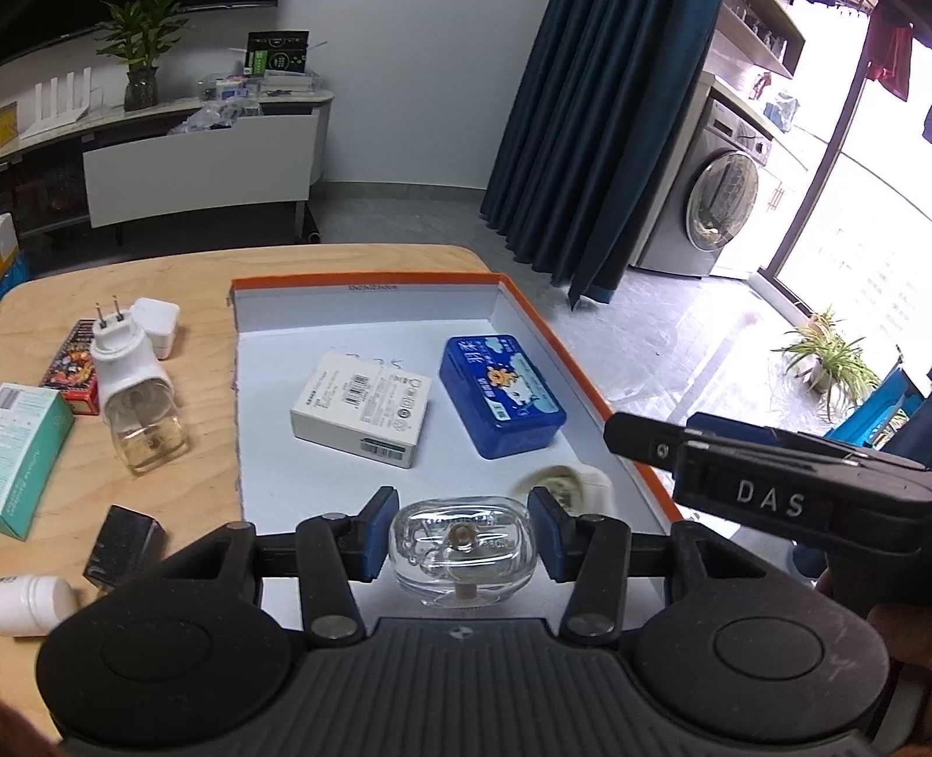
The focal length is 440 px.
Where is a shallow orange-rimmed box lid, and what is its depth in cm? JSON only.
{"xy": [362, 281], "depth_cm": 32.8}
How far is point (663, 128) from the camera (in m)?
0.859
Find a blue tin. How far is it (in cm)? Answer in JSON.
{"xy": [501, 396], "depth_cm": 28.1}
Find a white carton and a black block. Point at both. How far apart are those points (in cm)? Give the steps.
White carton: pixel (362, 411), depth ≈ 25.2 cm
Black block: pixel (123, 542), depth ≈ 15.9 cm
Difference across the image ≈ 12.9 cm
Depth difference = 25.2 - 15.9 = 9.3 cm
Straight-line distance = sqrt(difference across the image^2 + depth difference^2) = sqrt(12.9^2 + 9.3^2) = 15.9 cm
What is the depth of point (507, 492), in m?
0.267
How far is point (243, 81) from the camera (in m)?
0.854
